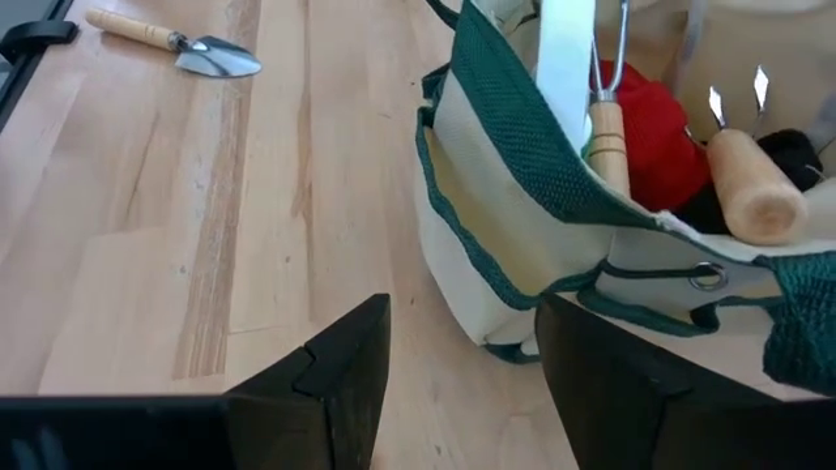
Query: Which of right or left would make the claim 'the wooden handle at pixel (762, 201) isn't on the gripper's ___' a lie, judging by the camera view?
Result: Right
Query: If the camera pans steadily, which direction, left or right, keeps the wooden handle in view the longest?
Result: Right
